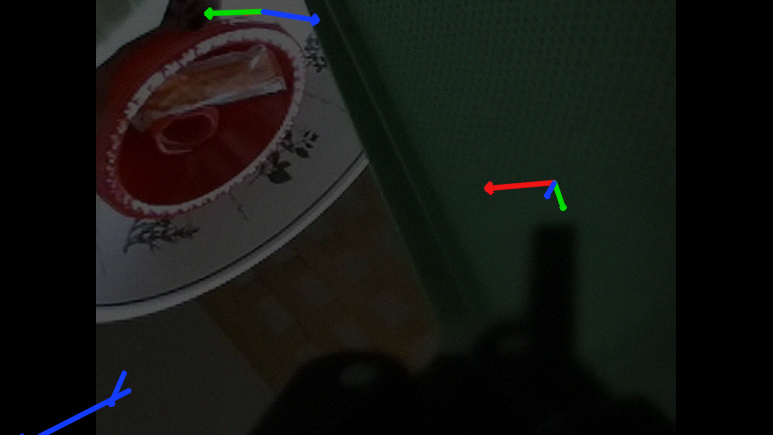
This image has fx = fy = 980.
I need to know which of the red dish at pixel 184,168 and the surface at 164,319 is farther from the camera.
The surface at 164,319.
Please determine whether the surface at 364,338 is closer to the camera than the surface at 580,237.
No.
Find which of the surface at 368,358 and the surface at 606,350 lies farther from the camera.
The surface at 606,350.
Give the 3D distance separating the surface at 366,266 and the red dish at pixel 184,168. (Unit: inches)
19.3 inches.
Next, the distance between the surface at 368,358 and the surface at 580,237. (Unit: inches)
3.2 inches.
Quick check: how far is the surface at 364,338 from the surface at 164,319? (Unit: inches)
7.8 inches.
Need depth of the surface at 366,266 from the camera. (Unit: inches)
44.7 inches.
